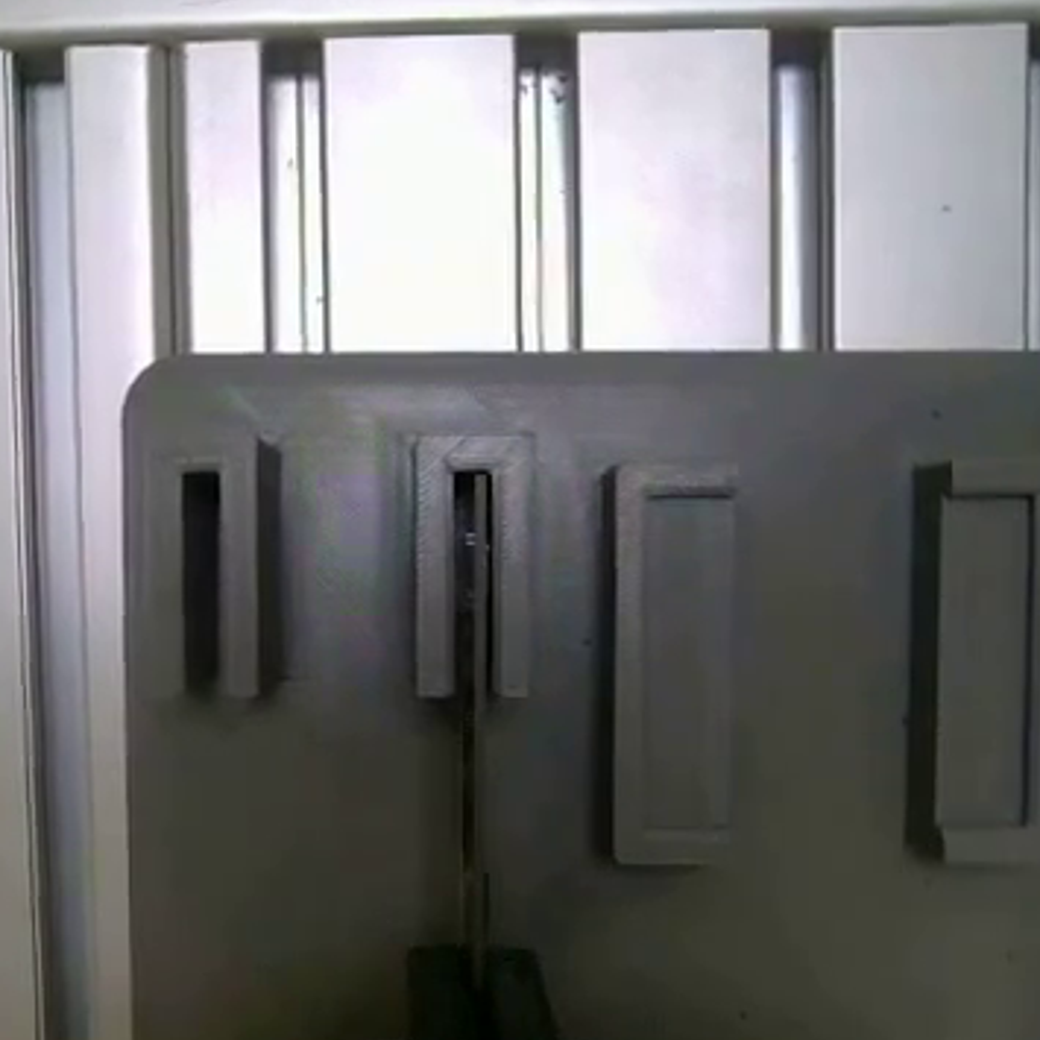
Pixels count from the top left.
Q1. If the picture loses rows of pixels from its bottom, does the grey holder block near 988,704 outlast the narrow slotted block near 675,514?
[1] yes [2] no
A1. 2

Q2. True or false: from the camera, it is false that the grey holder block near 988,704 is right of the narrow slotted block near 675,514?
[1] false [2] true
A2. 1

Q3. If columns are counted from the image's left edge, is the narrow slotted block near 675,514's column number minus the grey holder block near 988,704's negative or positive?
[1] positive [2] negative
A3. 2

